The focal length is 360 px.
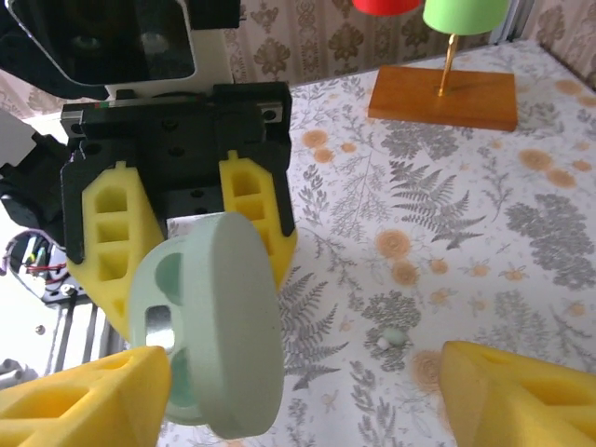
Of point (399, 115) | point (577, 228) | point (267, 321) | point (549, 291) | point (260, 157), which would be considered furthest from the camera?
point (399, 115)

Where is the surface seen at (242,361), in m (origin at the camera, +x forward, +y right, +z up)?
(0.101, -0.016, -0.038)

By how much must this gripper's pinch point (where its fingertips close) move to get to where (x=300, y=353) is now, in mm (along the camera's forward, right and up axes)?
(277, -2, -97)

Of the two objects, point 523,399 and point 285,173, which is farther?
point 285,173

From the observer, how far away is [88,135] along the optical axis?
14.4cm

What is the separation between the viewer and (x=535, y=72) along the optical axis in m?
0.59

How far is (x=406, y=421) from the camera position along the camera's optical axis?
0.32 m

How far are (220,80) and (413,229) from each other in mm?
339

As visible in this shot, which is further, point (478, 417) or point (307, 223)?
point (307, 223)

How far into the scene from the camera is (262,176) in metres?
0.14

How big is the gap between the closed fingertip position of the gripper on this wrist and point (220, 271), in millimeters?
33

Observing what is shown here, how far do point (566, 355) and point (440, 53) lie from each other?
2.024 ft

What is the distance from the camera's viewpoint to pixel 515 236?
42.1 centimetres

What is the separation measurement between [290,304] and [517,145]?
38.6 cm

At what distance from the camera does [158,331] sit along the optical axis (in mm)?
113

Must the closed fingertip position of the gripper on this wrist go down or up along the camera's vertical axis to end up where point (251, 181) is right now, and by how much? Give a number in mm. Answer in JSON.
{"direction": "up", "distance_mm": 52}

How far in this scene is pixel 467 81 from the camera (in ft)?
1.88

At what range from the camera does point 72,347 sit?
40.0 centimetres

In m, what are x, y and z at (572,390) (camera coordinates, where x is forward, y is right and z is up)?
(0.069, 0.052, -0.032)

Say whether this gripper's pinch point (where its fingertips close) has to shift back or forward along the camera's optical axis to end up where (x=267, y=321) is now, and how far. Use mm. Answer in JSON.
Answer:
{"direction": "forward", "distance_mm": 24}

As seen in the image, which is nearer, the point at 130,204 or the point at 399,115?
the point at 130,204

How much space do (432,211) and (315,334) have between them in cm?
21.2

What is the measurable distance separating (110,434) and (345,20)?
721 mm

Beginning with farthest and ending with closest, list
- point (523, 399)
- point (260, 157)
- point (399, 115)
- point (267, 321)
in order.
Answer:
1. point (399, 115)
2. point (260, 157)
3. point (267, 321)
4. point (523, 399)

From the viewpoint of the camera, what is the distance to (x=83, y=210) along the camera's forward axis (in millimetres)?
129

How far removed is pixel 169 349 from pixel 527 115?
23.79 inches

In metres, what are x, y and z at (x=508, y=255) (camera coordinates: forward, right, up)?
(0.407, 0.235, -0.037)
